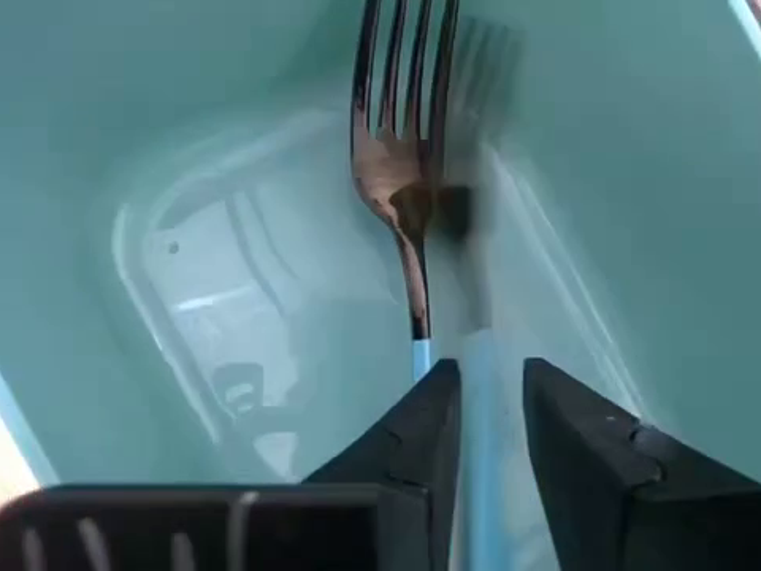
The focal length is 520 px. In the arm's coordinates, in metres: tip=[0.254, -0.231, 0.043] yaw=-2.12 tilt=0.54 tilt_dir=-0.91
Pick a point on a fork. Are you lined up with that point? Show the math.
Fork: at (395, 156)
Where the gripper would land: (456, 372)
Error right in the picture ~ -0.021 m
Error up in the picture ~ 0.054 m
Picture right, in the arm's axes = (cos(yaw), sin(yaw)) = (cos(-2.12), sin(-2.12)) = (-0.522, -0.853)
Picture up, in the arm's axes = (-sin(yaw), cos(yaw)) = (0.853, -0.522)
Move = error right * picture right + error up * picture up = -0.021 * (-0.522, -0.853) + 0.054 * (0.853, -0.522) = (0.057, -0.010) m
New position = tip + move = (0.254, -0.231) + (0.057, -0.010) = (0.311, -0.241) m
Length of the move = sqrt(0.057**2 + (-0.010)**2) = 0.058 m
Lined up (within 0.02 m)? 0.058 >= 0.02, so no
